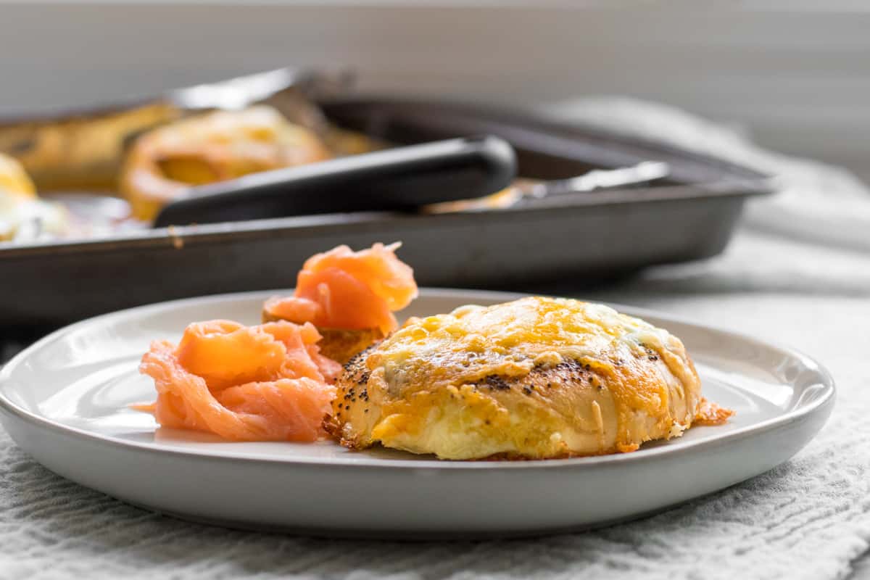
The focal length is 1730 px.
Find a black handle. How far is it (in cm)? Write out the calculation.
Pixel: (355, 183)
Opposite edges: (156, 217), (514, 160)
Apparent size = sqrt((514 - 156)**2 + (217 - 160)**2) = 363 px
True size ~ 13.3 cm
Depth = focal length * true size / apparent size = 1730 * 13.3 / 363 = 63.4 cm
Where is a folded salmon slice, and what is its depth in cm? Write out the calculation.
Pixel: (243, 380)
Opposite edges: (139, 369), (334, 388)
Apparent size = sqrt((334 - 139)**2 + (388 - 369)**2) = 196 px
True size ~ 5.2 cm
Depth = focal length * true size / apparent size = 1730 * 5.2 / 196 = 45.9 cm
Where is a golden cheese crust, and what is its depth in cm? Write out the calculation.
Pixel: (518, 383)
Opposite edges: (338, 394), (696, 375)
Apparent size = sqrt((696 - 338)**2 + (394 - 375)**2) = 359 px
True size ~ 8.9 cm
Depth = focal length * true size / apparent size = 1730 * 8.9 / 359 = 42.9 cm
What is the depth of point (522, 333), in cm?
44.5
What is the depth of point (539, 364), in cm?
43.0
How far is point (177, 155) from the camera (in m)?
0.821
